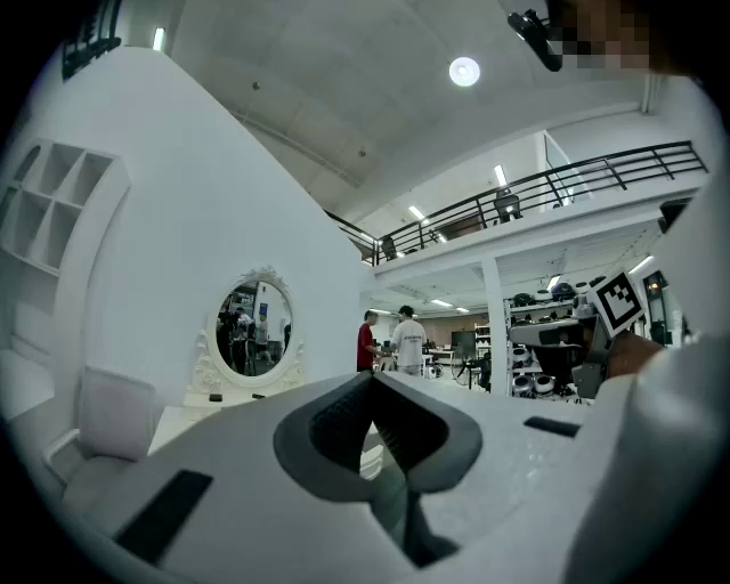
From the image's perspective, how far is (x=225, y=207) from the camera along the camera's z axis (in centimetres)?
84.0

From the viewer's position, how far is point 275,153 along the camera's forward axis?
3.85m

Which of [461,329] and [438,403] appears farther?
[461,329]

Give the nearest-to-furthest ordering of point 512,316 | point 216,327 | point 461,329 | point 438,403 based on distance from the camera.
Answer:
point 438,403 < point 216,327 < point 512,316 < point 461,329

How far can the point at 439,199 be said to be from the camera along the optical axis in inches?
197.76

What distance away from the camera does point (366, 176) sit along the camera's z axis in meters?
4.79

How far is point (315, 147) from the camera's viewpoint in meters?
3.82

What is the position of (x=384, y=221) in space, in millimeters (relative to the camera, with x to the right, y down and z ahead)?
(610, -2476, 6076)

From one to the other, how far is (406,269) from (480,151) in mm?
3203

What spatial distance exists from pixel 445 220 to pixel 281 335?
3.61 meters

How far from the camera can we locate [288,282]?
108.7 cm

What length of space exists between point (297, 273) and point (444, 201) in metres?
5.70

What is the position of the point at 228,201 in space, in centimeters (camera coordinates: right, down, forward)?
(-90.2, -56.7, 86.0)

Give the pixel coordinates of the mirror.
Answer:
(253,332)

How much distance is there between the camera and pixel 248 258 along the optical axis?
0.92 metres

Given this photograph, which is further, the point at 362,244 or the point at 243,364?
the point at 362,244

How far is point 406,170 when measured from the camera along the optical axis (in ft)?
13.05

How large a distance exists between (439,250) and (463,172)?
10.441 ft
